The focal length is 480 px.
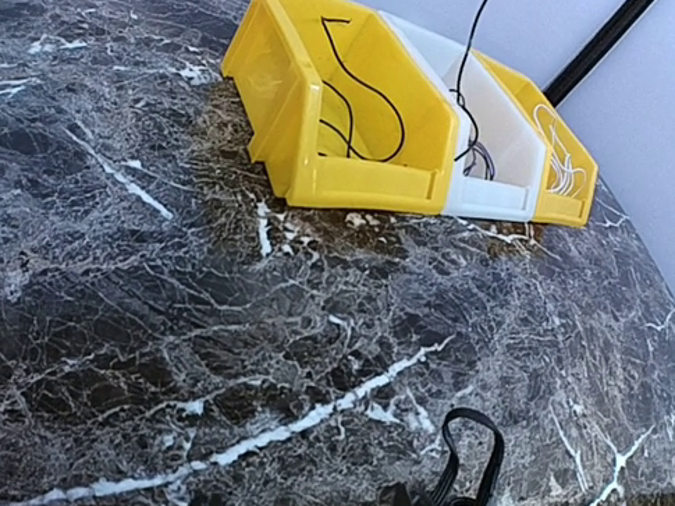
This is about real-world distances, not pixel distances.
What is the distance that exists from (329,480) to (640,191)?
814 mm

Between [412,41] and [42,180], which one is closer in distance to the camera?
[42,180]

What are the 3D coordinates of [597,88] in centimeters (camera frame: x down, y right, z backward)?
(-32.4, 52.2, -82.0)

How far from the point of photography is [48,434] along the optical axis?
149 millimetres

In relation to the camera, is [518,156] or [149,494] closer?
[149,494]

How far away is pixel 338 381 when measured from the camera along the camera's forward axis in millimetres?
234

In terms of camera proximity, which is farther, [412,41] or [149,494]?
[412,41]

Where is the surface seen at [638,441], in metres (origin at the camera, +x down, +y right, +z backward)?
(0.165, 0.274, -0.350)

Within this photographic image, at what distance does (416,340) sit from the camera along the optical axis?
0.278m

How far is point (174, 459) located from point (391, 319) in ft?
0.493

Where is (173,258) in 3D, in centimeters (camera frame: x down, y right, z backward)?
(0.3, -8.1, -22.6)

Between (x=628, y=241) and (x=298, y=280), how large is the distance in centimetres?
58.1

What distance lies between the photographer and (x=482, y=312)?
1.078 feet

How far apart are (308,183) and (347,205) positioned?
1.32 inches

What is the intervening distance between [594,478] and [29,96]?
45.8 cm

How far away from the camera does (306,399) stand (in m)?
0.219

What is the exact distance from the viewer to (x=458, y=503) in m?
0.217

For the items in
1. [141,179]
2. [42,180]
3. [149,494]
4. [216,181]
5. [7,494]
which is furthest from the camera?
[216,181]

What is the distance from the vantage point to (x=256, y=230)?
0.870 feet

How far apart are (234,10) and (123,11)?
0.398ft

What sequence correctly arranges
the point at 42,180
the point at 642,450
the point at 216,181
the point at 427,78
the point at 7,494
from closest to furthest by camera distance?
1. the point at 7,494
2. the point at 42,180
3. the point at 216,181
4. the point at 427,78
5. the point at 642,450

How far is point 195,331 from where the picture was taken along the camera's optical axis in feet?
0.689

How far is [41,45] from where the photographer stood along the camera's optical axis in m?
0.261
